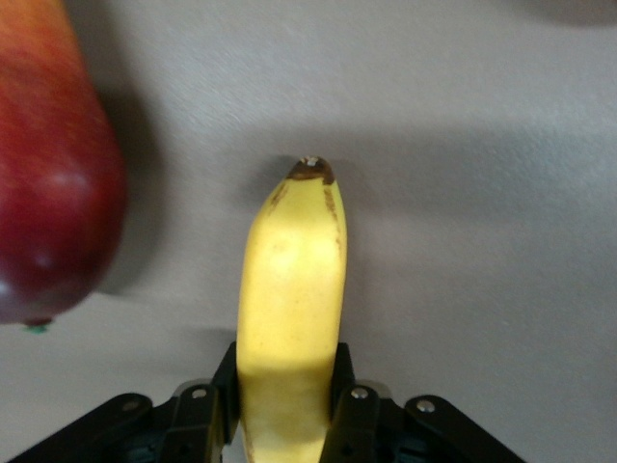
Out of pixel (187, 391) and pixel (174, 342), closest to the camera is pixel (187, 391).
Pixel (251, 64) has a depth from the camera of 13.5 cm.
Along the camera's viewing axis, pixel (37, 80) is 9.9 cm out.
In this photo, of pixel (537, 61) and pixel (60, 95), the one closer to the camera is pixel (60, 95).
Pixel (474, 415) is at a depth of 16.7 cm.
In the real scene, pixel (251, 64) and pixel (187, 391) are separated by 11.5 cm, point to point.
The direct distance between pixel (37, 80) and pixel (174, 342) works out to 11.2 cm.
